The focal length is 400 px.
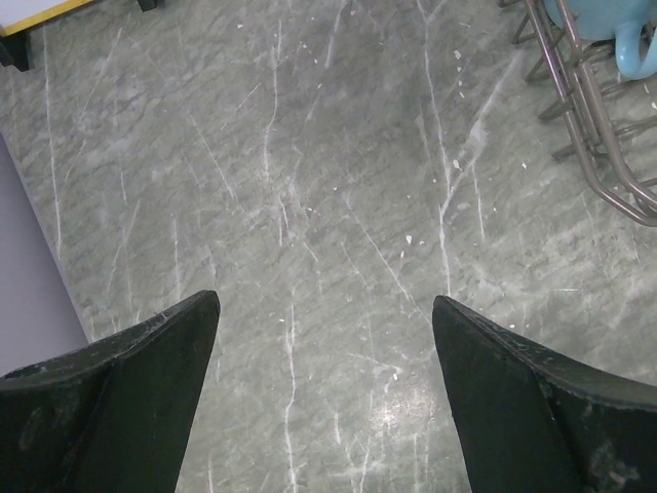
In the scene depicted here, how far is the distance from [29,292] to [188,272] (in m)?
0.16

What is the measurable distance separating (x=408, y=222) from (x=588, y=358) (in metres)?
0.17

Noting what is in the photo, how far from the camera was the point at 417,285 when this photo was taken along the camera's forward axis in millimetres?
318

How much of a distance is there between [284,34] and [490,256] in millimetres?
243

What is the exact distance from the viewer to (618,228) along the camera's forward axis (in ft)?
0.94

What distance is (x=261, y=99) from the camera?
1.105ft

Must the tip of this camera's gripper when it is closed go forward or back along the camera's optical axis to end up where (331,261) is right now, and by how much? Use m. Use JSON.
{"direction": "forward", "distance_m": 0.182}

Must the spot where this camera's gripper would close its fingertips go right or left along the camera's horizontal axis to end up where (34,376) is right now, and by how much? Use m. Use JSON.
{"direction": "left", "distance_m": 0.049}

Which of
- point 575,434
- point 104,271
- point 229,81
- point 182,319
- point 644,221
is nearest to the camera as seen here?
point 575,434

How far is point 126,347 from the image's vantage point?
8.8 centimetres

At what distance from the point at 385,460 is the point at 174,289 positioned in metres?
0.23

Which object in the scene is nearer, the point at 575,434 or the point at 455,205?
the point at 575,434

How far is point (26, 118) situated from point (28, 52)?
2.43 inches

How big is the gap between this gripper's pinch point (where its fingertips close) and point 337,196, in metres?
0.19

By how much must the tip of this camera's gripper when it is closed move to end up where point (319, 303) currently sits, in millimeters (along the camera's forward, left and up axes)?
(186, 8, -26)

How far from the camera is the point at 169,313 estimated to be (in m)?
0.12

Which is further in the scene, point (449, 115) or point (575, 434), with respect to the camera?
point (449, 115)

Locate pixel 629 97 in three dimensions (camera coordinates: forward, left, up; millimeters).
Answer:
(280, -213, 107)

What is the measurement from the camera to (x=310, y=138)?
1.082 ft

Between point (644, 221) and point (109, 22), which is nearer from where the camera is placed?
point (644, 221)

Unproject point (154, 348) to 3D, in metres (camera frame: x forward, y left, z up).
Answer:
(0.093, 0.040, -0.023)

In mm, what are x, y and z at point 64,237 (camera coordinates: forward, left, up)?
(385, 255, 11)

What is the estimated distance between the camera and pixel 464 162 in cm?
30.6

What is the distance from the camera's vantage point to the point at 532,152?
29.5 cm

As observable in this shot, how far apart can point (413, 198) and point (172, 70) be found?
9.38 inches

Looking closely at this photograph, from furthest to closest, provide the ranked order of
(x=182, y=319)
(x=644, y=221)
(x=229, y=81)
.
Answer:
1. (x=229, y=81)
2. (x=644, y=221)
3. (x=182, y=319)

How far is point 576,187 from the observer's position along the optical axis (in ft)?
0.95
